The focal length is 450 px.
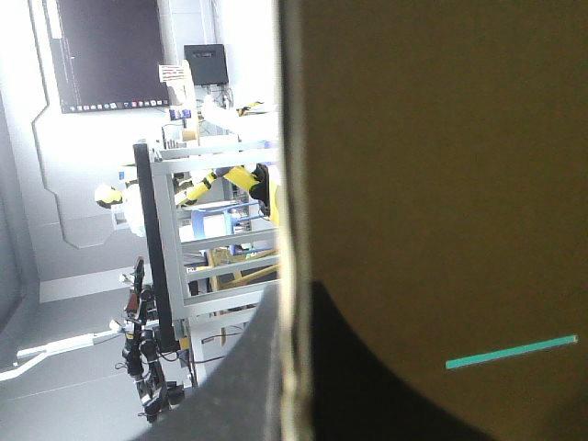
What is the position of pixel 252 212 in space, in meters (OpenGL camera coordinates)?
(-0.422, -0.165, -4.968)

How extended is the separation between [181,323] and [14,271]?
4.197 m

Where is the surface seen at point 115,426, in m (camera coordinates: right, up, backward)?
(-1.184, -1.549, -3.100)

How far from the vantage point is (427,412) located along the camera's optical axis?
64mm

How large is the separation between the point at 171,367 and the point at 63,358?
6.955ft

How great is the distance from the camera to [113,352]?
389.4cm

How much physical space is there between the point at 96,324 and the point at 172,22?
10.945 feet

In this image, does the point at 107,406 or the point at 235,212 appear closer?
the point at 107,406

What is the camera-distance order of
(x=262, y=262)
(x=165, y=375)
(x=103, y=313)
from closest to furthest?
(x=165, y=375)
(x=262, y=262)
(x=103, y=313)

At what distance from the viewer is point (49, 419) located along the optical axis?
3225 millimetres

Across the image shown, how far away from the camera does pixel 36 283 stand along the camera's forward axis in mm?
5484

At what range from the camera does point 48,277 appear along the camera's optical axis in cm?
556.7

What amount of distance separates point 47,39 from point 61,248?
238.6cm

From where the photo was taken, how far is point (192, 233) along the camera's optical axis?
4787 mm

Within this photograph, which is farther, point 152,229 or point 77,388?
point 77,388

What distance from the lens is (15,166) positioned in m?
5.164

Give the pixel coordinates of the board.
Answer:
(441, 184)

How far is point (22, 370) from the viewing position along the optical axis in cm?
213.5
